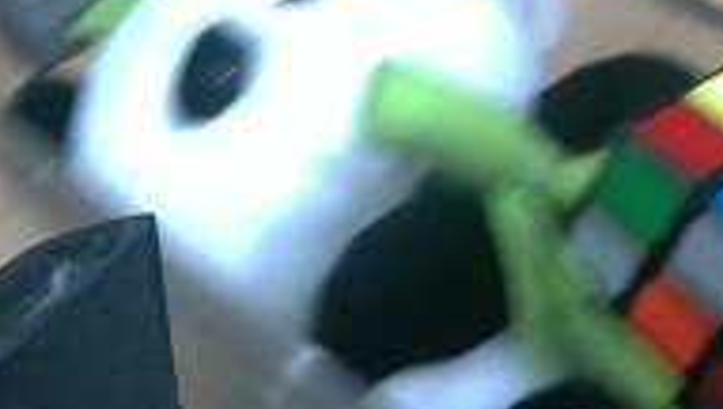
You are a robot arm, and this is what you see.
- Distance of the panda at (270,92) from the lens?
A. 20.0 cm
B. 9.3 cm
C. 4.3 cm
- A
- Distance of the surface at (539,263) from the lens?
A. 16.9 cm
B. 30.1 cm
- A
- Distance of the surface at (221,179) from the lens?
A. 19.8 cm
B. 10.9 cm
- A
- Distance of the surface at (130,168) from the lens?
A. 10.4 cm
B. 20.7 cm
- B
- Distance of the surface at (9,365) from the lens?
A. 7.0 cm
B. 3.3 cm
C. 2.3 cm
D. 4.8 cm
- A
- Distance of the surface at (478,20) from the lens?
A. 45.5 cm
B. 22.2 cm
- B
